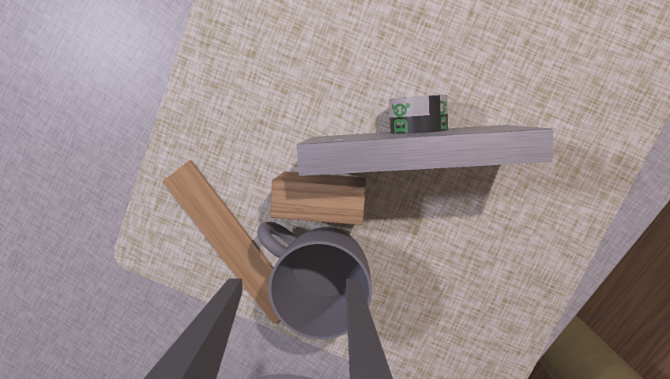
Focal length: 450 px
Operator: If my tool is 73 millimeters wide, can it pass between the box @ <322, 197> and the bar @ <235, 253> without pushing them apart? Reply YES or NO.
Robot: NO.
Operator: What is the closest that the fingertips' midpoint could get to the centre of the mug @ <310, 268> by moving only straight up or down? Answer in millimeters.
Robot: 61 millimeters.
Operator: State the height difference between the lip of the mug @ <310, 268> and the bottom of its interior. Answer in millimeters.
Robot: 64 millimeters.
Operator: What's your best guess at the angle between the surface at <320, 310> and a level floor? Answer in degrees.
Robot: 84 deg.
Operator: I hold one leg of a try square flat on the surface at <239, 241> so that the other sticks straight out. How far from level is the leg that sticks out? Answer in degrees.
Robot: 90 deg.
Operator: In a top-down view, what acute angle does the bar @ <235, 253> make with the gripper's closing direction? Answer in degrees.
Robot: 53 deg.
